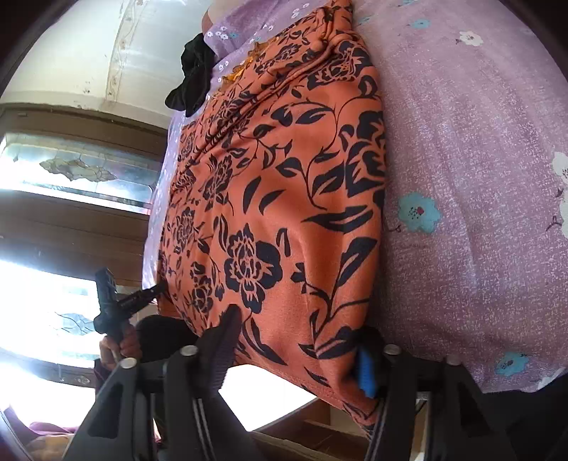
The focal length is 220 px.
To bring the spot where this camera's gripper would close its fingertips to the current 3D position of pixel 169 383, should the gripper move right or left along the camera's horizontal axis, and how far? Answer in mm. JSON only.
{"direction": "left", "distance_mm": 42}

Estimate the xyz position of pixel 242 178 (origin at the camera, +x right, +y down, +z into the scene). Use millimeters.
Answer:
(-39, -62, 180)

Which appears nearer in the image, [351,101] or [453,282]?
[453,282]

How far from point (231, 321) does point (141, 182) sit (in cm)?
131.0

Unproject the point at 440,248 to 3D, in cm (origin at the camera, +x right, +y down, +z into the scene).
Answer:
(6.9, 0.0, 8.1)

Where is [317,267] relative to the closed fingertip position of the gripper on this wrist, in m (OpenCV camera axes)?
(0.014, -0.028, -0.022)

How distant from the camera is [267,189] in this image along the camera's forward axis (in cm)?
15.0

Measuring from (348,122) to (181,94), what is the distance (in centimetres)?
72.1

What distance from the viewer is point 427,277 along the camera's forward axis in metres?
0.09

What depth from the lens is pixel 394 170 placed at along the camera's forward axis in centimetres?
9.8

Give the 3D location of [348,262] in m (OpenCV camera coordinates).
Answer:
(0.028, 0.006, 0.099)

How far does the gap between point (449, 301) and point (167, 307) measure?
44.3 cm

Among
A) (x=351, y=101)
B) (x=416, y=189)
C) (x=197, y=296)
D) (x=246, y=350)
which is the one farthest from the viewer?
(x=197, y=296)

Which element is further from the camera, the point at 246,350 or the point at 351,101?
the point at 246,350

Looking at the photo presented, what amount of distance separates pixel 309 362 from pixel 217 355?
5.3cm

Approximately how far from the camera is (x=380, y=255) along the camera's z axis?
4.12 inches

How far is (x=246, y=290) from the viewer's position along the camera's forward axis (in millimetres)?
156

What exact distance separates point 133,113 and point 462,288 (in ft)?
5.26

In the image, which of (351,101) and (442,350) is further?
(351,101)

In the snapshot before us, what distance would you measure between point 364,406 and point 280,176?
150 mm

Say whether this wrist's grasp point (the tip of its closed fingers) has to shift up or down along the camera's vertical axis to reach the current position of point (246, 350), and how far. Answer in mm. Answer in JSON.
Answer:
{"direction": "down", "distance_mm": 42}

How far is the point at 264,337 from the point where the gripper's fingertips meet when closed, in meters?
0.03

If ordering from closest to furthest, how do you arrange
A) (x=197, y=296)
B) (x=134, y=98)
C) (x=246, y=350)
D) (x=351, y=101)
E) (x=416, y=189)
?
(x=416, y=189), (x=351, y=101), (x=246, y=350), (x=197, y=296), (x=134, y=98)

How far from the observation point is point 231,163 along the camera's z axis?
0.710 ft

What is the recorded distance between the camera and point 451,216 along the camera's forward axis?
2.97 inches

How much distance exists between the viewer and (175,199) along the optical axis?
38.0 cm

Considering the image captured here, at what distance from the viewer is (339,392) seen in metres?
0.09
